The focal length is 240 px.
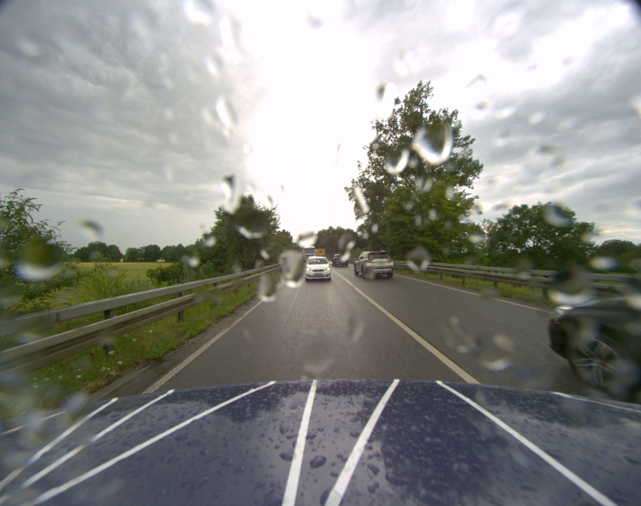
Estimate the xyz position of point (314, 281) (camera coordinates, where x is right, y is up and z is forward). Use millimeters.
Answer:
(-470, -1825, 15133)

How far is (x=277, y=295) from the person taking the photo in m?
10.2

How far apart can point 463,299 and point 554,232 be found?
1202 inches

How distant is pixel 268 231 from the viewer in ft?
108

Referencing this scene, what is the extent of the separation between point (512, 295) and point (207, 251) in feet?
107

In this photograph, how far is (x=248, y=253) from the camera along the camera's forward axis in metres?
26.7

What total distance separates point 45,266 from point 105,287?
2522 mm

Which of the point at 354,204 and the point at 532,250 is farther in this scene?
the point at 354,204

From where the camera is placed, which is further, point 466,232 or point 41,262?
point 466,232

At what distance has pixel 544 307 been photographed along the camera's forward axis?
22.8 feet

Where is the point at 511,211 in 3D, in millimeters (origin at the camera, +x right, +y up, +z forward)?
(24983, 5429, 32345)

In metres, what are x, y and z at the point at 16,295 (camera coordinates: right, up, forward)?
(-4.65, -0.64, 3.54)

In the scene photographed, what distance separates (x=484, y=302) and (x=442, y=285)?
353 centimetres

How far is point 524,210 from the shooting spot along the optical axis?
1248 inches

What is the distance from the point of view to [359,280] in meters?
14.9

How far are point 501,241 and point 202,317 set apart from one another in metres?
40.2

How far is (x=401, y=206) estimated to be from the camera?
23.9m

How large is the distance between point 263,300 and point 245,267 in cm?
2000

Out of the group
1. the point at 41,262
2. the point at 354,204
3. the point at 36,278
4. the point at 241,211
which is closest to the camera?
the point at 36,278

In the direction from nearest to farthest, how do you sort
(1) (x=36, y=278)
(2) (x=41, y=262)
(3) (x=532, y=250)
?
(1) (x=36, y=278) < (2) (x=41, y=262) < (3) (x=532, y=250)

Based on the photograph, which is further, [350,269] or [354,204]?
[354,204]

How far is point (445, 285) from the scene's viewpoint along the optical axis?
39.1 ft

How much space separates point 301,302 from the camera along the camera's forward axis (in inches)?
338
